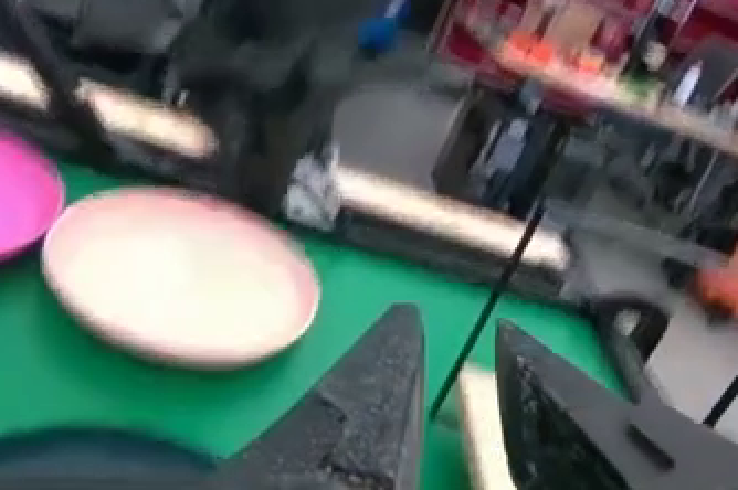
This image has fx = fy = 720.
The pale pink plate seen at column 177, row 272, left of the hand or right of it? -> left
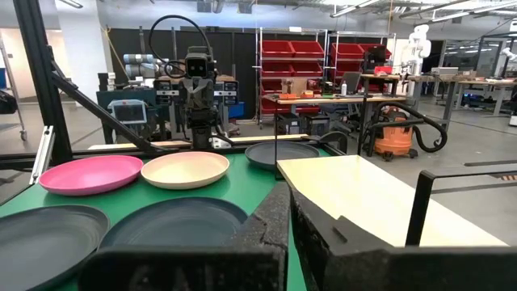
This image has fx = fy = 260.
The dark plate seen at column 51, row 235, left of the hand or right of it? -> left
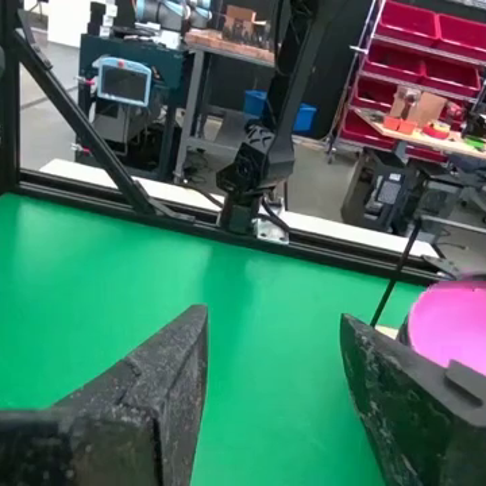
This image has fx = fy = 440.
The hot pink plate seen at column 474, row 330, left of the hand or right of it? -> right
